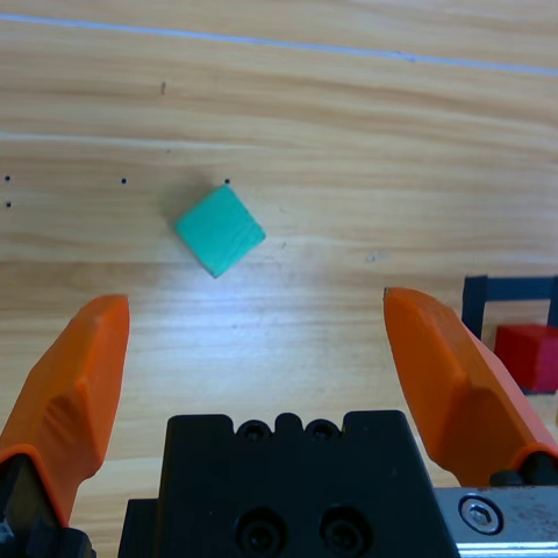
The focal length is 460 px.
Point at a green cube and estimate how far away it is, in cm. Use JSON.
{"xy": [220, 230], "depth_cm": 26.8}
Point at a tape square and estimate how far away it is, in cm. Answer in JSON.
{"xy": [515, 287], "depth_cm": 36.2}
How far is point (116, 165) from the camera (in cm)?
28.9
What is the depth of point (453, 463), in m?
0.105
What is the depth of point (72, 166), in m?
0.284
